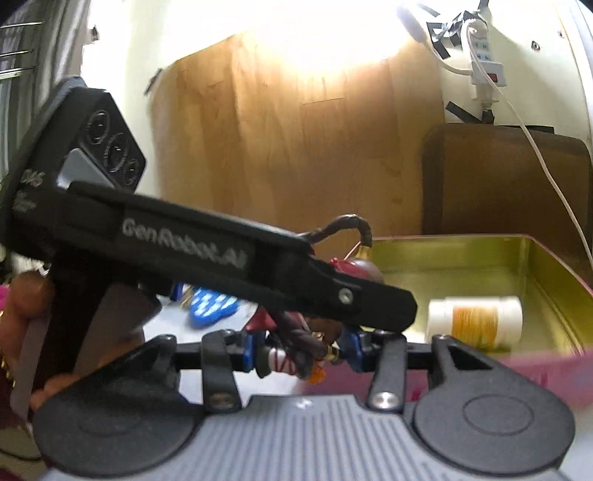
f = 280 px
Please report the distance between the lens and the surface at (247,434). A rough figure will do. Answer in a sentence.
From where the picture was taken, the surface at (247,434) is about 46 mm away.

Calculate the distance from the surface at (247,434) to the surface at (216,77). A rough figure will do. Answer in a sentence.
Between the surface at (247,434) and the surface at (216,77), the distance is 661 mm.

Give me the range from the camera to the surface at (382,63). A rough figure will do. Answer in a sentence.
The camera is separated from the surface at (382,63) by 370 mm.

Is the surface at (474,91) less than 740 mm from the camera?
Yep

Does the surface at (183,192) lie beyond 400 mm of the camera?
Yep

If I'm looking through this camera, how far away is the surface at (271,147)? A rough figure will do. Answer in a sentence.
Measured from the camera, the surface at (271,147) is 506 mm away.

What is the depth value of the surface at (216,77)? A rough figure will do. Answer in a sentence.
From the lens, the surface at (216,77) is about 496 mm away.

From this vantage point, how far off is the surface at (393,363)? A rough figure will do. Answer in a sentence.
The surface at (393,363) has a depth from the camera of 72 mm.

